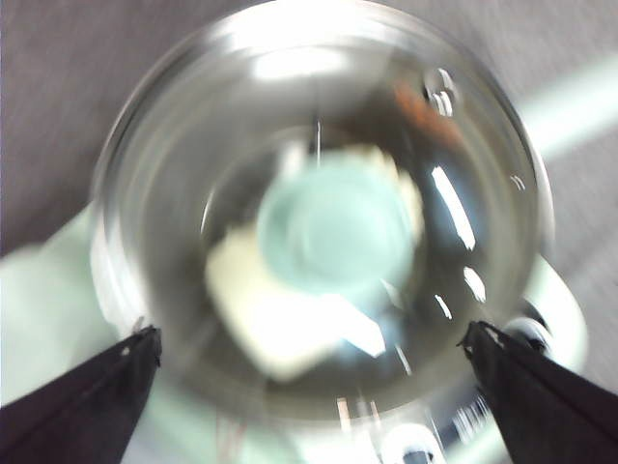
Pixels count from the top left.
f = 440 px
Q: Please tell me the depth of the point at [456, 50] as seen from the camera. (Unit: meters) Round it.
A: around 0.16 meters
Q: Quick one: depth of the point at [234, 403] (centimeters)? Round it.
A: around 17 centimeters
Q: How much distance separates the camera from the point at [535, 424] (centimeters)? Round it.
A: around 9 centimeters
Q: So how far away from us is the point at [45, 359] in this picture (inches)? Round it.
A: around 8 inches
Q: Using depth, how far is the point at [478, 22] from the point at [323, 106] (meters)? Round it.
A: around 0.20 meters
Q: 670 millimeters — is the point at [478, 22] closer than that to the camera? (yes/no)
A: yes
